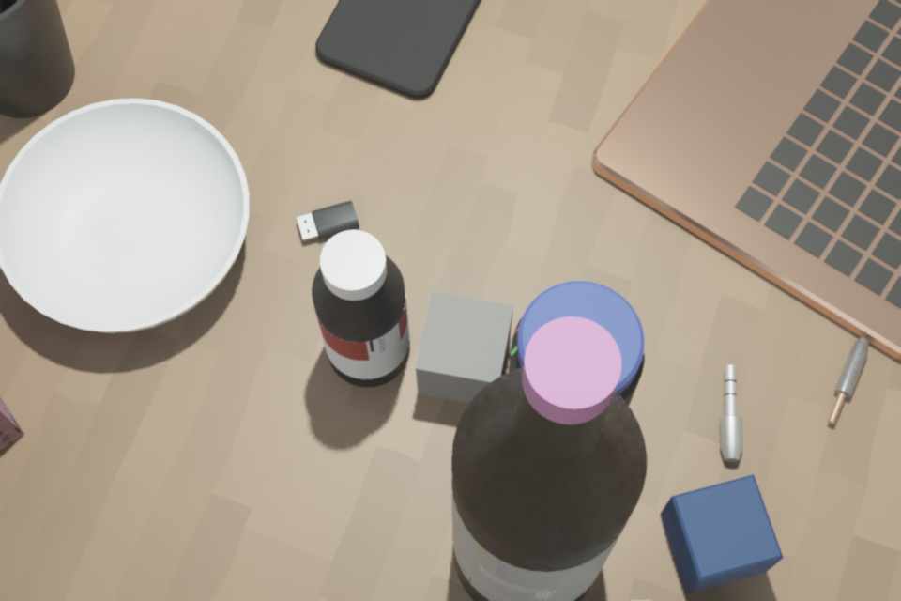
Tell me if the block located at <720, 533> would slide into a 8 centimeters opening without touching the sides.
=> Yes
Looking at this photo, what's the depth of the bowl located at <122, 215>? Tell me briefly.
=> Relative to the camera, the bowl located at <122, 215> sits at a depth of 76.6 centimeters.
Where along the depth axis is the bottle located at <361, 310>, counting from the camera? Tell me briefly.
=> The depth of the bottle located at <361, 310> is 64.1 centimeters.
